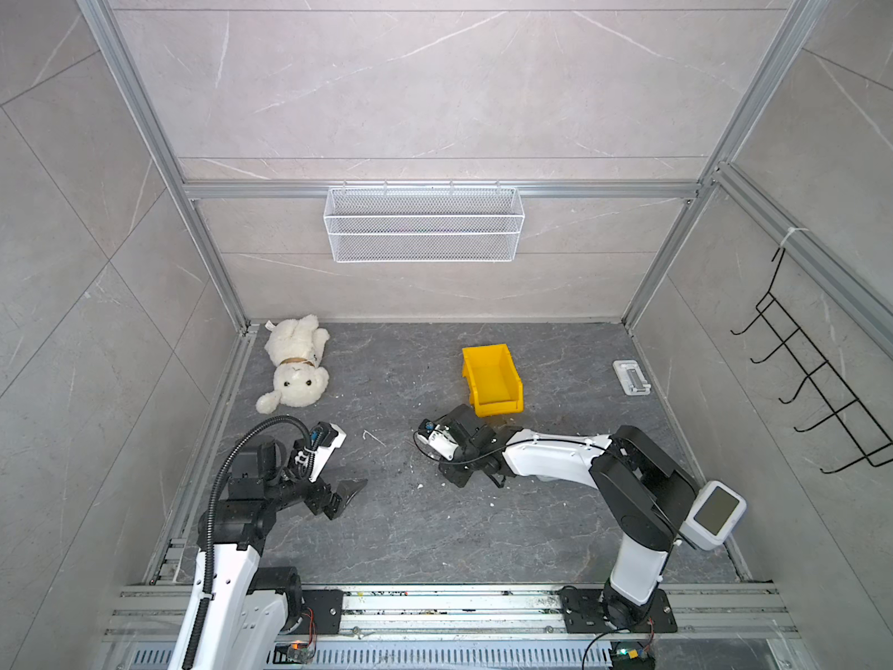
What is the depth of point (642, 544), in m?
0.51
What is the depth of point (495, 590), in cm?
78.4
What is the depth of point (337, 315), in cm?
127.0
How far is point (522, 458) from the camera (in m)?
0.64
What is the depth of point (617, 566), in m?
0.62
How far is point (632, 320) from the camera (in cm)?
125.3
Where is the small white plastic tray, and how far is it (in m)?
(628, 372), 1.097 m
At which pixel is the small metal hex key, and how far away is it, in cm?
(374, 437), 98.8 cm
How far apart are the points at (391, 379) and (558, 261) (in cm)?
55.5
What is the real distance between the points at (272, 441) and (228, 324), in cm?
73.8
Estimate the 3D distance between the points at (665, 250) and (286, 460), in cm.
104.9
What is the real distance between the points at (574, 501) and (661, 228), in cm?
71.9
